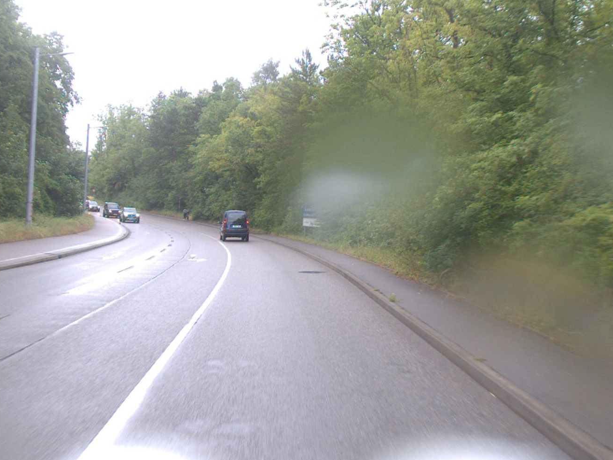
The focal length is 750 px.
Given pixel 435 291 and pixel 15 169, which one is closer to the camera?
pixel 435 291

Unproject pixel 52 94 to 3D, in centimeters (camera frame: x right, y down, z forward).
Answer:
(-2123, -1083, 6228)

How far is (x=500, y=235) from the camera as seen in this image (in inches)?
585

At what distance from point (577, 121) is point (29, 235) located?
26103 mm

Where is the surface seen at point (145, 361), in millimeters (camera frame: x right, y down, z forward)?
(-1714, 1333, 8018)

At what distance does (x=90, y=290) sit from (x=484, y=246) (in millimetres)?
8077

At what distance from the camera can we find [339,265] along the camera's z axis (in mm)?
22867

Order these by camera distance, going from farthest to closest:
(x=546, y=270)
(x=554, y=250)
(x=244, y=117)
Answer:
(x=244, y=117) > (x=554, y=250) > (x=546, y=270)

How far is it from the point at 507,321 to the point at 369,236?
812 inches

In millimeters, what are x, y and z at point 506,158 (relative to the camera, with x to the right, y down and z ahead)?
(3867, -1314, 14582)

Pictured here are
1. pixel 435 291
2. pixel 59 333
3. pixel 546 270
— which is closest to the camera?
pixel 59 333

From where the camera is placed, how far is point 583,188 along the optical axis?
39.1ft

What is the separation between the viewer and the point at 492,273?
1485 cm

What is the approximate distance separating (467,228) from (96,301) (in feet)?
27.1

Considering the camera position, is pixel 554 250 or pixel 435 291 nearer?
pixel 554 250

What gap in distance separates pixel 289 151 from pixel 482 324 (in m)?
44.4

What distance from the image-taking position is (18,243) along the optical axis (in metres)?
30.4

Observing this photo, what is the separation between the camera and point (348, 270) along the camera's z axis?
20.4 metres

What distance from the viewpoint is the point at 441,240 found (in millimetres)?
16455

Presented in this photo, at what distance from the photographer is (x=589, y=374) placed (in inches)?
278

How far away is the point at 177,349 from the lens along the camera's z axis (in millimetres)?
8788

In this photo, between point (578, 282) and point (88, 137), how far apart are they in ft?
221

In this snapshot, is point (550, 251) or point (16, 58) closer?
point (550, 251)
